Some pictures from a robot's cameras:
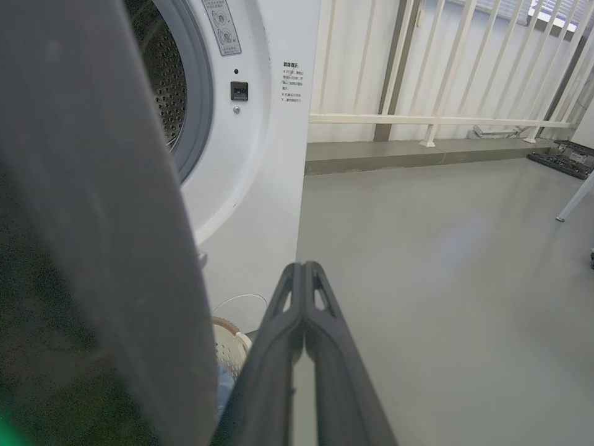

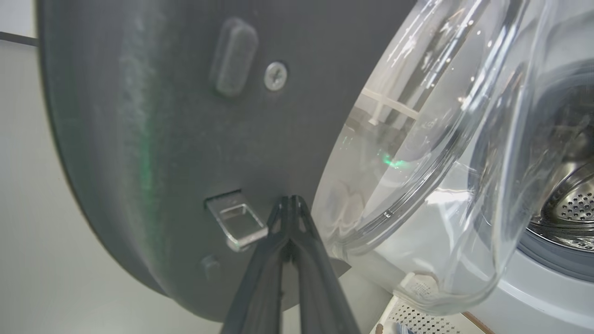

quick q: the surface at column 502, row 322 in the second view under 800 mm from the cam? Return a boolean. True
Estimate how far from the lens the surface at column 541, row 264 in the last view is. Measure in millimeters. About 362 mm
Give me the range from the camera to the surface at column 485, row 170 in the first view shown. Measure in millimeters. About 1599 mm
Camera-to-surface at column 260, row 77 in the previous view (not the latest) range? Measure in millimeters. About 371 mm
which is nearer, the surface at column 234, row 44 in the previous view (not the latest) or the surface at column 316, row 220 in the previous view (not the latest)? The surface at column 234, row 44 in the previous view (not the latest)
